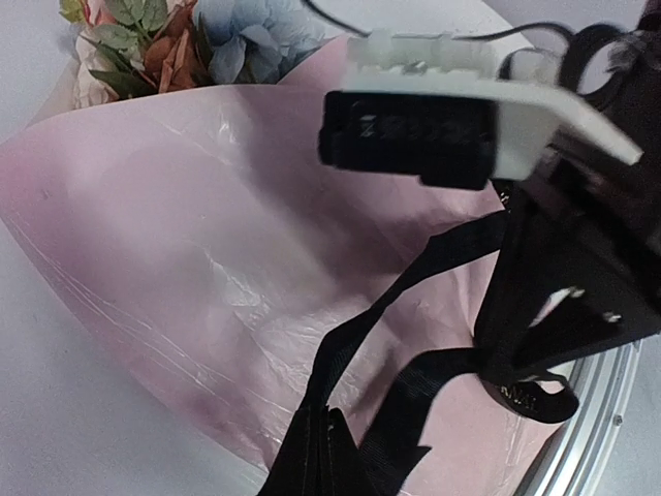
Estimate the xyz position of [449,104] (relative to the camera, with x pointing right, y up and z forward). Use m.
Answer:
(0.033, 0.036, 0.083)

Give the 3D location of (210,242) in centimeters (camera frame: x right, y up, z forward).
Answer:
(-5.8, 0.0, 17.8)

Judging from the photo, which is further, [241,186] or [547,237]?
[241,186]

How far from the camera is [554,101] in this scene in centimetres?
7.0

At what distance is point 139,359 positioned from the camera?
0.522 ft

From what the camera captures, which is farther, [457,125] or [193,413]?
[193,413]

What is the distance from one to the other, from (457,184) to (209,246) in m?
0.129

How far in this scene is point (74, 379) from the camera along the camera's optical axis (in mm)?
152

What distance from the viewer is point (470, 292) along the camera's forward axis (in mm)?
205

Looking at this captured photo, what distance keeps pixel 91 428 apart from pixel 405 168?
0.201m

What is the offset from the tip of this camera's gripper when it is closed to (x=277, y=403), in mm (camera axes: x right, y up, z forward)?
(-24, -33, 78)

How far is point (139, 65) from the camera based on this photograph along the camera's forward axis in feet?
0.530

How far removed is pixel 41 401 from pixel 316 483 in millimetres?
182

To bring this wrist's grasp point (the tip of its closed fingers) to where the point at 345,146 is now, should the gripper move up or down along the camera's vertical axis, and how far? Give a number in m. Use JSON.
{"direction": "up", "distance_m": 0.079}

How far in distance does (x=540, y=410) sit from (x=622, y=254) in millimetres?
151

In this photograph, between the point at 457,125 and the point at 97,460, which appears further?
the point at 97,460

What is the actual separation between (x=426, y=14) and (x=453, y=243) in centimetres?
31.4

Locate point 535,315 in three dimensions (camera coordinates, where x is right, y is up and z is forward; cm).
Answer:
(7.2, -2.5, 10.2)

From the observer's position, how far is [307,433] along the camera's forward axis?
0.076 meters

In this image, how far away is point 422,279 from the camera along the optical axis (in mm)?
198

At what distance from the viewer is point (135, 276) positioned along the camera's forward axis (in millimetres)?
163

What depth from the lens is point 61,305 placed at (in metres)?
0.162

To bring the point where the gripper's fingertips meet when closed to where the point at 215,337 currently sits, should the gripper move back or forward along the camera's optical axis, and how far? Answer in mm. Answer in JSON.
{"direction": "forward", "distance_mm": 74}

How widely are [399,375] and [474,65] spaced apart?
152 millimetres

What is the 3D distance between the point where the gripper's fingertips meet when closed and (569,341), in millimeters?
90
